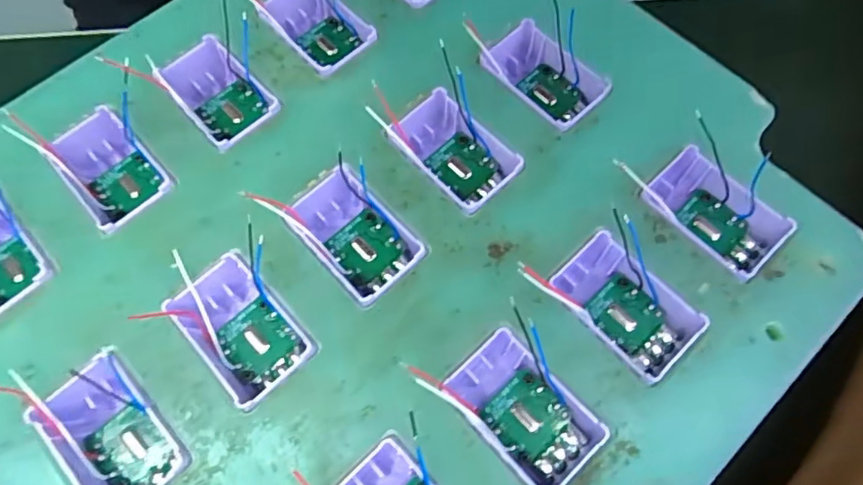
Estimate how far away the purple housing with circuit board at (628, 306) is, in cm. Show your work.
Endpoints: (574, 255), (682, 355)
True size ≈ 3.4 cm
Apparent size = √((682 − 574)² + (355 − 255)²) = 147 px
Focal length ≈ 540 px
Depth = focal length × true size ÷ apparent size = 540 × 3.4 ÷ 147 = 12.5 cm
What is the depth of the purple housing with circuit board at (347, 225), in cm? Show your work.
Endpoints: (311, 189), (398, 280)
True size ≈ 3.0 cm
Apparent size = √((398 − 311)² + (280 − 189)²) = 126 px
Depth = focal length × true size ÷ apparent size = 540 × 3.0 ÷ 126 = 12.9 cm
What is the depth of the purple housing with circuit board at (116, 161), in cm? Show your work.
Endpoints: (77, 124), (140, 209)
True size ≈ 2.7 cm
Apparent size = √((140 − 77)² + (209 − 124)²) = 106 px
Depth = focal length × true size ÷ apparent size = 540 × 2.7 ÷ 106 = 13.8 cm
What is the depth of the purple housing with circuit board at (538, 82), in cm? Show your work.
Endpoints: (502, 38), (590, 110)
True size ≈ 3.0 cm
Apparent size = √((590 − 502)² + (110 − 38)²) = 114 px
Depth = focal length × true size ÷ apparent size = 540 × 3.0 ÷ 114 = 14.2 cm
